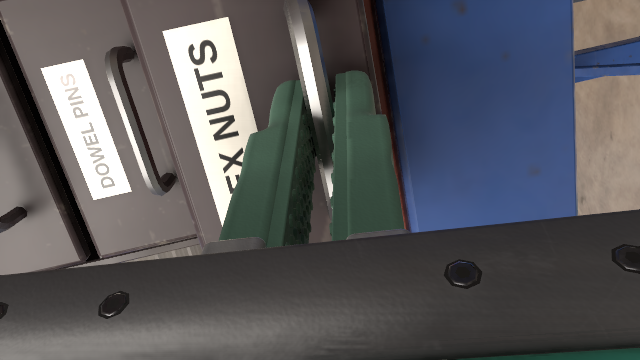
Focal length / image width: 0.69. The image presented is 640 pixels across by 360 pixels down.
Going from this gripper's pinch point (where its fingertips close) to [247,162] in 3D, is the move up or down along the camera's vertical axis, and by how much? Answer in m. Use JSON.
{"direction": "down", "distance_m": 0.022}

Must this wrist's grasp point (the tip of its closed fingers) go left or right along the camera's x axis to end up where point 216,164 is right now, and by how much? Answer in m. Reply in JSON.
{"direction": "left", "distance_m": 0.040}

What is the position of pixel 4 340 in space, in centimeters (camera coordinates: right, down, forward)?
(-4.6, 2.3, 6.5)

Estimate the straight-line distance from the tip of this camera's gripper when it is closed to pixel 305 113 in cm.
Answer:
1.8

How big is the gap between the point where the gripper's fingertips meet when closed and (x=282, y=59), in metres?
0.02

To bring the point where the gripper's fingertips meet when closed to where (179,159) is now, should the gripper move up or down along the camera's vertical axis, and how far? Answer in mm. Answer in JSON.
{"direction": "down", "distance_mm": 19}

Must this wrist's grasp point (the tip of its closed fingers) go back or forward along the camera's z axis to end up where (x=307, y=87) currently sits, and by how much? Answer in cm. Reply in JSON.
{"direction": "back", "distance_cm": 2.2}

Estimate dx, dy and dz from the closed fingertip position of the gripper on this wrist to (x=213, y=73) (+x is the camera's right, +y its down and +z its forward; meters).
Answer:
(-0.038, -0.010, 0.002)

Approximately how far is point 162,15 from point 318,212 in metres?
0.09

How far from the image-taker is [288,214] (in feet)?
0.32

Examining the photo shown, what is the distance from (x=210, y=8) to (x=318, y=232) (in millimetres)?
89

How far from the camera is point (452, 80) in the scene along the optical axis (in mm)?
234

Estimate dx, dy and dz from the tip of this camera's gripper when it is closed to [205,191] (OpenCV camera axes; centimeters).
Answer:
(-4.5, 3.0, 1.5)

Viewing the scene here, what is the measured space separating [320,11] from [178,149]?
0.07m

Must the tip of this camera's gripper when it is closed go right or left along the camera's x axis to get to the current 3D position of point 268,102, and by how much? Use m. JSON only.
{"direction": "left", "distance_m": 0.020}

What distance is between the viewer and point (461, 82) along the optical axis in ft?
0.77

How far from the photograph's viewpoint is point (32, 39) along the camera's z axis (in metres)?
0.23

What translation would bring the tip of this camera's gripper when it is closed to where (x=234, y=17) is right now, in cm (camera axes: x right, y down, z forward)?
(-3.0, -2.8, -0.2)

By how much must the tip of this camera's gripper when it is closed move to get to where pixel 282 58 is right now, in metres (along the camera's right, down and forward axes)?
(-0.015, -0.016, 0.003)

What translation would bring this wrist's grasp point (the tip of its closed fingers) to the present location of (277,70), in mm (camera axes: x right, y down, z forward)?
(-17, -12, 4)
